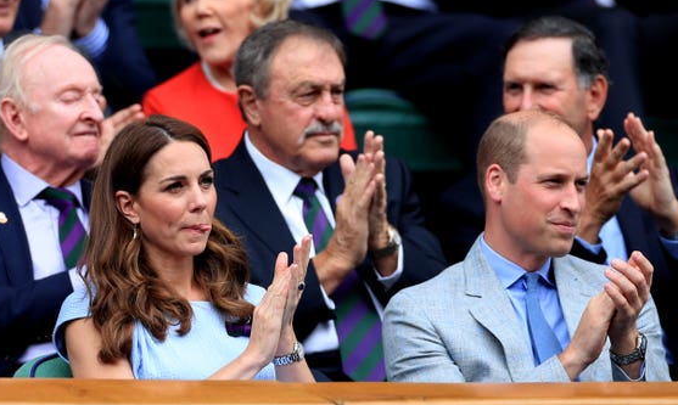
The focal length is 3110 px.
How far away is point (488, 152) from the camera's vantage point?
8437 mm

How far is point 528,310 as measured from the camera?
8.11 metres

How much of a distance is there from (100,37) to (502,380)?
3.98m

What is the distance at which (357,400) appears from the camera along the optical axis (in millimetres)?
5904

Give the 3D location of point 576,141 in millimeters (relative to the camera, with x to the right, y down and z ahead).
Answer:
(632, -162, 8289)

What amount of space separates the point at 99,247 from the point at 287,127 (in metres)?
2.01

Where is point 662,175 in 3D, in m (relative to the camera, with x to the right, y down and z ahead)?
(0.98, -0.08, 9.46)

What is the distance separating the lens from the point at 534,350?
314 inches

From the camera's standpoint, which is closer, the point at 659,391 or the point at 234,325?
the point at 659,391

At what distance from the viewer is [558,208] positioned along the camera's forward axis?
8.14 m

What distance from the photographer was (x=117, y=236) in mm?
7703

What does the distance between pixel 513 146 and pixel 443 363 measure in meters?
0.79

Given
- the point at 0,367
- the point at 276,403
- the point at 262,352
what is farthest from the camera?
the point at 0,367

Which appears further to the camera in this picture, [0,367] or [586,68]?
[586,68]

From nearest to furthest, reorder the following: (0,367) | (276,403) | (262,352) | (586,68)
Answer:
(276,403)
(262,352)
(0,367)
(586,68)

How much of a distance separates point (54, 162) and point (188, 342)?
1.84 m

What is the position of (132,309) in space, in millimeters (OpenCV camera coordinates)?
(-490, 254, 7380)

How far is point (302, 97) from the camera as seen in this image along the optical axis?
9679mm

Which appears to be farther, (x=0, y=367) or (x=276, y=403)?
(x=0, y=367)

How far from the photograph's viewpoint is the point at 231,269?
7.98 meters

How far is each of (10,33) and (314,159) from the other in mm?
1472

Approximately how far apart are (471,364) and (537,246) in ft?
1.53

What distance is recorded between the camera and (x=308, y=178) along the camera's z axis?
9.66 metres
